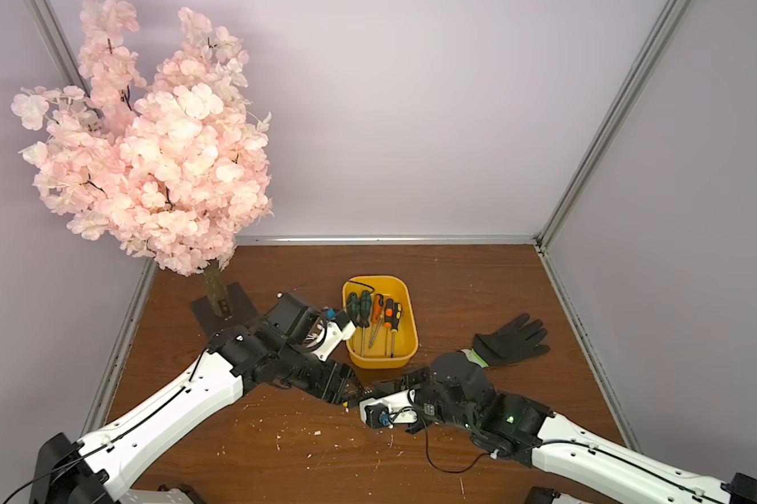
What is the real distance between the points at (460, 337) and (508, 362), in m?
0.121
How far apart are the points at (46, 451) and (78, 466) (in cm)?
4.7
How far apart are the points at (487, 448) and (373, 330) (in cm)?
48.8
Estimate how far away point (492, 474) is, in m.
0.828
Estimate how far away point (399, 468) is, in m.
0.828
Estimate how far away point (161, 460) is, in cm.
47.3
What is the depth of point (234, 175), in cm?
61.6
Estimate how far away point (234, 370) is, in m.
0.512
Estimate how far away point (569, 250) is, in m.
1.210
